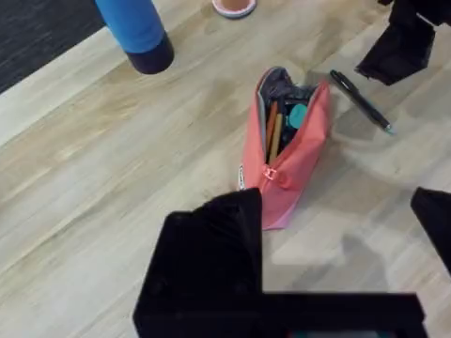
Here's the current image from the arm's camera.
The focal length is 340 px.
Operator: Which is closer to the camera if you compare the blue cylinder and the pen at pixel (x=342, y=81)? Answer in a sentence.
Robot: Comparing the blue cylinder and the pen at pixel (x=342, y=81), the smaller distance from the camera belongs to the blue cylinder.
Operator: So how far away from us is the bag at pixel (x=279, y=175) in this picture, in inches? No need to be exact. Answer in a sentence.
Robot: The bag at pixel (x=279, y=175) sits 17 inches from the camera.
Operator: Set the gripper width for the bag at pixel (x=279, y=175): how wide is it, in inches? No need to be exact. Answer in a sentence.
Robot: The breadth of the bag at pixel (x=279, y=175) is about 4 inches.
